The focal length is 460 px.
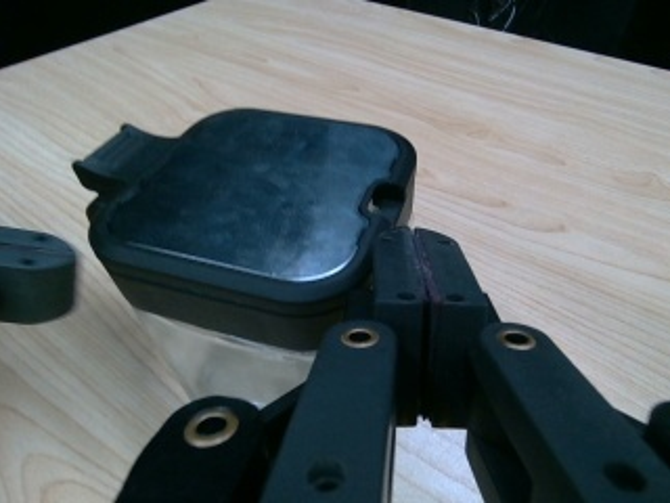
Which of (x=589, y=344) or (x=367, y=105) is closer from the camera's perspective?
(x=589, y=344)

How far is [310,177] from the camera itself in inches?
4.80

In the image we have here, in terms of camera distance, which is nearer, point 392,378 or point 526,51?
point 392,378

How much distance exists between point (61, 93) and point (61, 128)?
60mm

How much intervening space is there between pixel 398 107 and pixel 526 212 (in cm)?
13.3

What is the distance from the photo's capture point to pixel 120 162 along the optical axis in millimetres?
115

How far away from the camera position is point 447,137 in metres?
0.294

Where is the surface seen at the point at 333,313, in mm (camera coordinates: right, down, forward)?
(0, 11, 84)

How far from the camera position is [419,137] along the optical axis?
0.296 metres

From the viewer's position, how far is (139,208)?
0.383ft

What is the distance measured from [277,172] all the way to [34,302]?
0.260ft

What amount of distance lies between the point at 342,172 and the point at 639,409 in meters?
0.139

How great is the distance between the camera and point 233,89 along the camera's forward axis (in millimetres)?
363

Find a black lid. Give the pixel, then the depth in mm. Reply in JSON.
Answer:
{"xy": [256, 198], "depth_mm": 117}

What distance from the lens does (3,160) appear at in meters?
0.308

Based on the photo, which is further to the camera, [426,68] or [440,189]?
[426,68]

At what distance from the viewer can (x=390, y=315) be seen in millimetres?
76

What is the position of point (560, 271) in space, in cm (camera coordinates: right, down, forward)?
(10.6, 0.9, 20.6)
